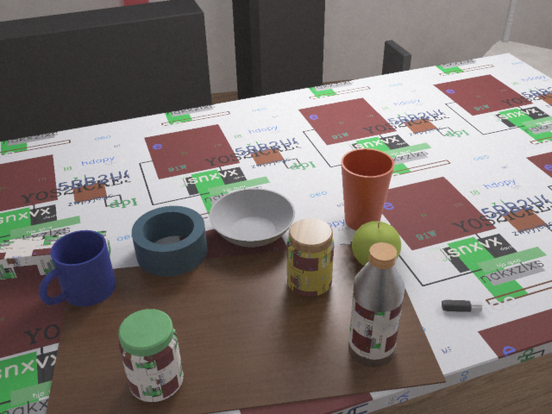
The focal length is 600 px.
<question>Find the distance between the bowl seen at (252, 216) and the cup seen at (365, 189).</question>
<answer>The actual distance between the bowl seen at (252, 216) and the cup seen at (365, 189) is close to 19.7 centimetres.</answer>
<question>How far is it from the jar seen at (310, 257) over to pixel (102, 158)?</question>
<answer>distance from the jar seen at (310, 257) to pixel (102, 158) is roughly 53.5 centimetres</answer>
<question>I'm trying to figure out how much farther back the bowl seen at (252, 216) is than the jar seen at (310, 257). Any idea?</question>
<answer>The front-to-back separation from the jar seen at (310, 257) back to the bowl seen at (252, 216) is 19.2 centimetres.</answer>
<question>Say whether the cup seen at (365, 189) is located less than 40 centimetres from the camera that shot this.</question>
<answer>no</answer>
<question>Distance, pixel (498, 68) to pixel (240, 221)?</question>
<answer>The segment joining pixel (498, 68) and pixel (240, 221) has a length of 81.9 centimetres.</answer>
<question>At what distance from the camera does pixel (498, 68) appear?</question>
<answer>The picture puts pixel (498, 68) at a depth of 143.2 centimetres.</answer>
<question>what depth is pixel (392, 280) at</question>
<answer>From the lens, pixel (392, 280) is about 67.6 centimetres away.</answer>
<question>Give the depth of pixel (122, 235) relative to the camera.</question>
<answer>Pixel (122, 235) lies at roughly 95.9 centimetres from the camera.</answer>
